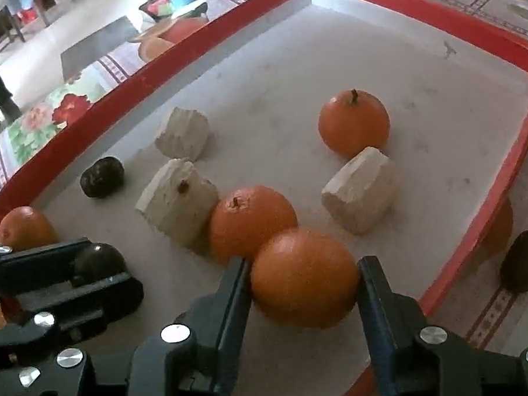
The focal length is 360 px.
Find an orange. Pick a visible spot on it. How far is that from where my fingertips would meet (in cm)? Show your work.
Where the fingertips would meet: at (301, 273), depth ~ 12.9 cm
Orange: at (303, 275), depth ~ 10.2 cm
Forward = object depth - fingertip depth = 10.2 - 12.9 = -2.7 cm
Right of the fingertips ~ 0.0 cm
Down from the fingertips ~ -0.7 cm
Straight-line distance = sqrt(forward**2 + right**2 + down**2) = sqrt((-2.7)**2 + 0.0**2 + (-0.7)**2) = 2.8 cm
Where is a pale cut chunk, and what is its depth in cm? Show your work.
Pixel: (361, 191)
Edges: (335, 220), (391, 160)
Size in pixels = sqrt((391 - 335)**2 + (220 - 160)**2) = 82 px
True size ~ 3.3 cm
Distance from the camera = focal length * true size / size in pixels = 360 * 3.3 / 82 = 14.5 cm
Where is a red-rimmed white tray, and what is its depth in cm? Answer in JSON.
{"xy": [462, 86], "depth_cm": 19.6}
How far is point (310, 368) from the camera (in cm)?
11.9
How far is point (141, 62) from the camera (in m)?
0.251
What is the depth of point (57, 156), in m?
0.183
